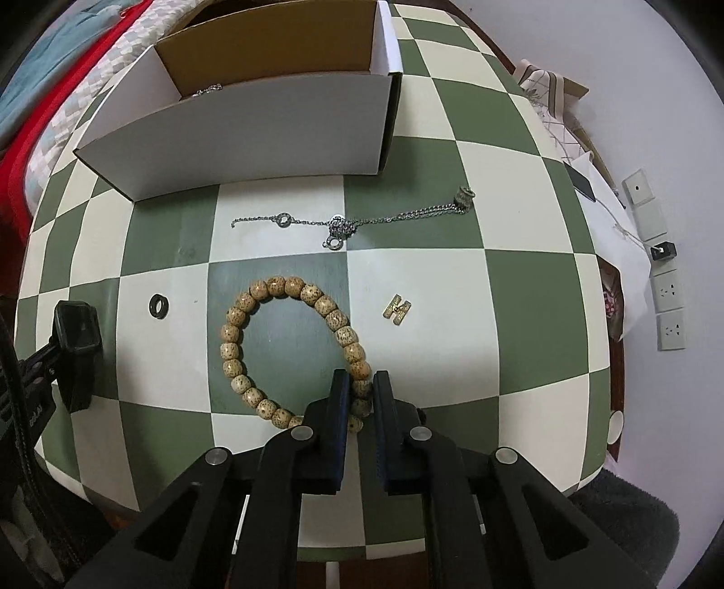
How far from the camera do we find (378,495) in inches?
4.77

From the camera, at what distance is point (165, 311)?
131 millimetres

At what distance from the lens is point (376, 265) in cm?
14.0

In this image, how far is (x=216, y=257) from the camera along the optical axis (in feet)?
0.454

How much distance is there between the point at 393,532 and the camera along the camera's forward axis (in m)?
0.117

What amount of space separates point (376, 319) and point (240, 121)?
11.6 cm

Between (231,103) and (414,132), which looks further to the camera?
(414,132)

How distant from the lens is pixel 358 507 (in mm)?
120

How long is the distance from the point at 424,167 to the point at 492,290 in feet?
0.274

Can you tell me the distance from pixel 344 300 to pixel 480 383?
82mm

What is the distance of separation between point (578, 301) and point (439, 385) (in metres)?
0.113

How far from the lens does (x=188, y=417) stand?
124mm

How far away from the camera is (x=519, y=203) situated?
0.151 meters

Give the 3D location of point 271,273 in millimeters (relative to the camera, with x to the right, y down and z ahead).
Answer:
(-45, -18, 138)

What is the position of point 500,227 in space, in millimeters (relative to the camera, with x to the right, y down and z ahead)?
(84, -48, 147)

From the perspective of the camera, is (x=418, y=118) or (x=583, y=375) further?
(x=418, y=118)

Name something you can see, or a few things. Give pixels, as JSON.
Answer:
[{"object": "bead bracelet", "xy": [290, 349]}]

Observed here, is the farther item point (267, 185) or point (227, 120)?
point (267, 185)
